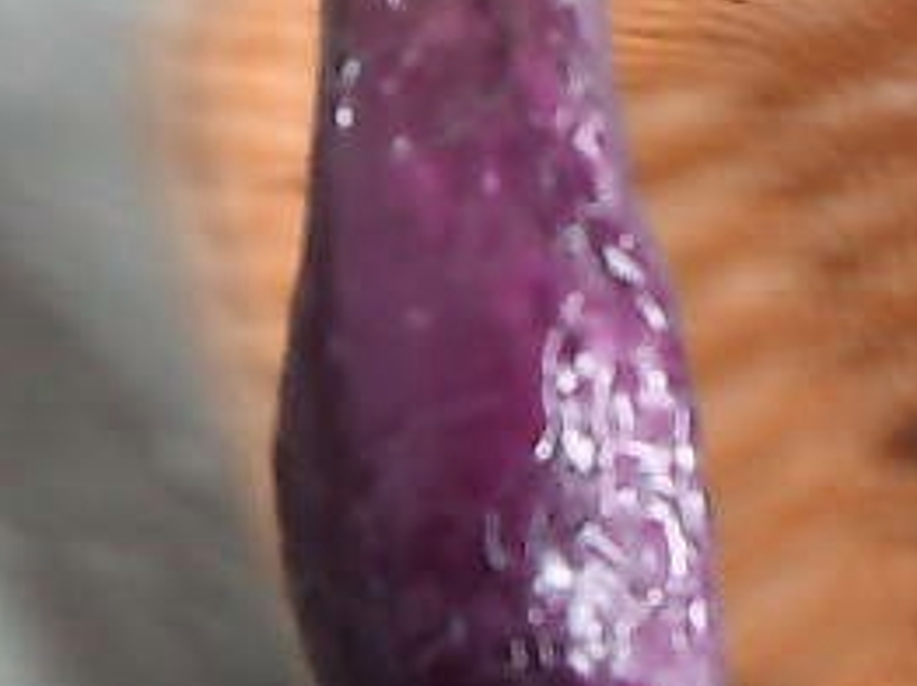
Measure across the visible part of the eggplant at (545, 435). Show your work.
Actual size ≈ 2.9 cm
Edges: (277, 465), (694, 419)
Size in pixels = √((694 − 277)² + (465 − 419)²) = 420 px
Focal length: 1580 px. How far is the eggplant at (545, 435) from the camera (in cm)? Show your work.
Depth = focal length × actual size ÷ size in pixels = 1580 × 2.9 ÷ 420 = 10.9 cm
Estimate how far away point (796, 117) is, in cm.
42.0
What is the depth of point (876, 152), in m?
0.405
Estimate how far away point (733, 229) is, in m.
0.425
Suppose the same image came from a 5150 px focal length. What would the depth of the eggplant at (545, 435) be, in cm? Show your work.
Depth = focal length × actual size ÷ size in pixels = 5150 × 2.9 ÷ 420 = 35.6 cm
